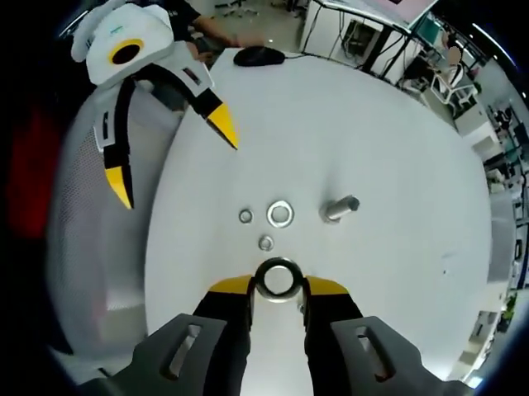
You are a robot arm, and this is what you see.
**Does a band rising from the image's bottom edge touch the small washer @ (279,204) before it touches the black mouse @ (258,55)? Return JSON.**
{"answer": "yes"}

**If a scanner read this picture from top to bottom, which of the small washer @ (279,204) or the black mouse @ (258,55) would get scanned first? Return JSON.**
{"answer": "the black mouse"}

